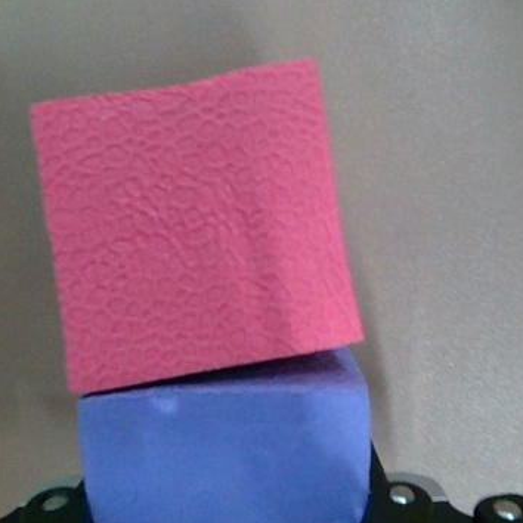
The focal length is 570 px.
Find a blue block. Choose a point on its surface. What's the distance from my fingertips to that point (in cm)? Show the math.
Where the fingertips would meet: at (245, 442), depth ~ 16.4 cm
Blue block: at (228, 476), depth ~ 10.2 cm
Ahead = object depth - fingertip depth = 10.2 - 16.4 = -6.2 cm
Right of the fingertips ~ 0.1 cm
Down from the fingertips ~ -1.6 cm
Straight-line distance = sqrt(ahead**2 + right**2 + down**2) = sqrt((-6.2)**2 + 0.1**2 + (-1.6)**2) = 6.4 cm
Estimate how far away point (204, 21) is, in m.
0.18
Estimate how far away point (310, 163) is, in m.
0.11
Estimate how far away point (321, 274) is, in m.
0.11
